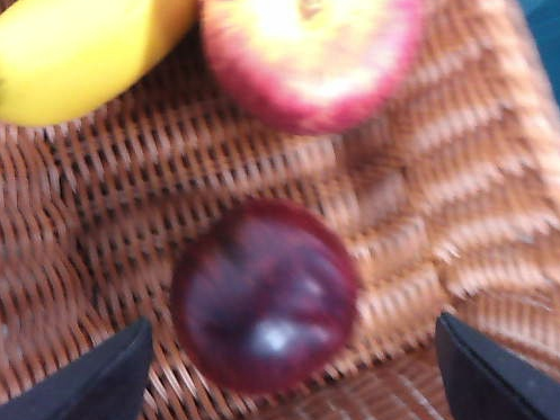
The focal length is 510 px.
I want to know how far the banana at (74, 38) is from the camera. about 0.147m
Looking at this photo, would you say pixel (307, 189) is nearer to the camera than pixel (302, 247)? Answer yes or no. no
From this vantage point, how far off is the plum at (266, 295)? about 0.137m
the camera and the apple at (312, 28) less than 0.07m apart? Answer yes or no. no
